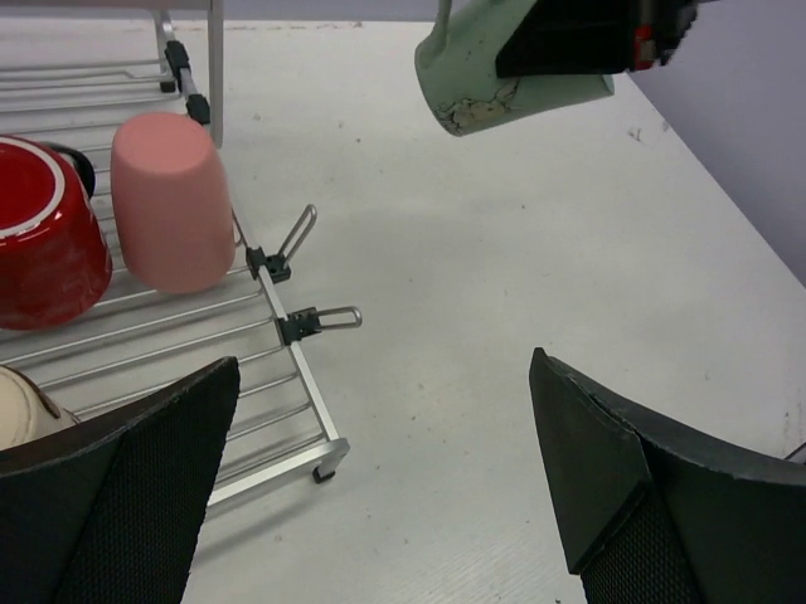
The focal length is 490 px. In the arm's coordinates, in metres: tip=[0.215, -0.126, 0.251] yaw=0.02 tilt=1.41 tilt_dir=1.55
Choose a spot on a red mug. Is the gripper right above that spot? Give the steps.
Red mug: pixel (54, 252)
Going straight down, the gripper lands at: (295, 517)
Gap right in the image ≈ -0.157 m
Gap up in the image ≈ 0.109 m
Image right, in the arm's axes = (cos(yaw), sin(yaw)) = (cos(0.02), sin(0.02)) = (1.000, 0.020)
Image up, in the arm's axes = (-sin(yaw), cos(yaw)) = (-0.020, 1.000)
Move = gap right · image right + gap up · image up = -0.157 · (1.000, 0.020) + 0.109 · (-0.020, 1.000) = (-0.159, 0.106) m
Goal = tip + move = (0.215, -0.126) + (-0.159, 0.106) = (0.056, -0.020) m
Distance to move = √((-0.159)² + 0.106²) = 0.191 m
Lined up (within 0.02 m)? 0.191 ≥ 0.02, so no
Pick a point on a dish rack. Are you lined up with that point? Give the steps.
Dish rack: pixel (141, 339)
Going straight down, the gripper lands at: (295, 517)
Gap right in the image ≈ -0.130 m
Gap up in the image ≈ 0.119 m
Image right, in the arm's axes = (cos(yaw), sin(yaw)) = (cos(0.02), sin(0.02)) = (1.000, 0.020)
Image up, in the arm's axes = (-sin(yaw), cos(yaw)) = (-0.020, 1.000)
Move = gap right · image right + gap up · image up = -0.130 · (1.000, 0.020) + 0.119 · (-0.020, 1.000) = (-0.132, 0.116) m
Goal = tip + move = (0.215, -0.126) + (-0.132, 0.116) = (0.083, -0.010) m
Distance to move = √((-0.132)² + 0.116²) = 0.176 m
Lined up (within 0.02 m)? 0.176 ≥ 0.02, so no
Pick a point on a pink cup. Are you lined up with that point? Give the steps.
Pink cup: pixel (169, 179)
Going straight down, the gripper lands at: (295, 517)
Gap right in the image ≈ -0.104 m
Gap up in the image ≈ 0.147 m
Image right, in the arm's axes = (cos(yaw), sin(yaw)) = (cos(0.02), sin(0.02)) = (1.000, 0.020)
Image up, in the arm's axes = (-sin(yaw), cos(yaw)) = (-0.020, 1.000)
Move = gap right · image right + gap up · image up = -0.104 · (1.000, 0.020) + 0.147 · (-0.020, 1.000) = (-0.107, 0.145) m
Goal = tip + move = (0.215, -0.126) + (-0.107, 0.145) = (0.108, 0.019) m
Distance to move = √((-0.107)² + 0.145²) = 0.180 m
Lined up (within 0.02 m)? 0.180 ≥ 0.02, so no
